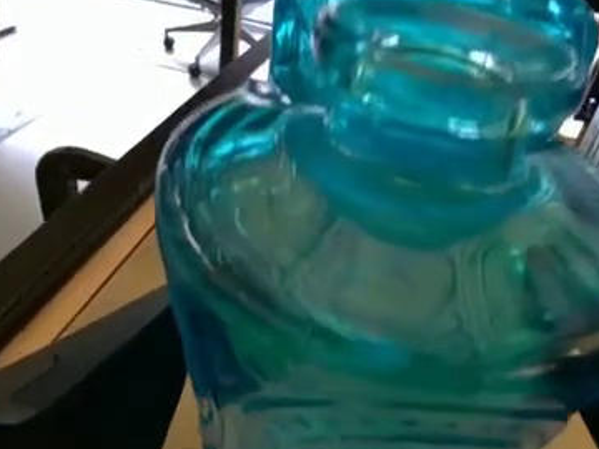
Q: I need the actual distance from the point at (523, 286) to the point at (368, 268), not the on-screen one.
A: 0.8 inches
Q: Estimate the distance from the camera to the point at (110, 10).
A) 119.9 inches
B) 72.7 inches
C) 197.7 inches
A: A
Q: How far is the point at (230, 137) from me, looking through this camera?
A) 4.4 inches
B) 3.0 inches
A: B
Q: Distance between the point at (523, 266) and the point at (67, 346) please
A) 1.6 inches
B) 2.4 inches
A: B
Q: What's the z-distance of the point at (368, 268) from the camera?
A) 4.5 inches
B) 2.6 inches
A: B
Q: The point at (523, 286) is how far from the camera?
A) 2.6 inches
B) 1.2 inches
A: A
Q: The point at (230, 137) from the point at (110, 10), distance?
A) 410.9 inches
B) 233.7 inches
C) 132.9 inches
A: C
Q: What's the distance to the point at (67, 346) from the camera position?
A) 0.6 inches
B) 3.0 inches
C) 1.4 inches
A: B
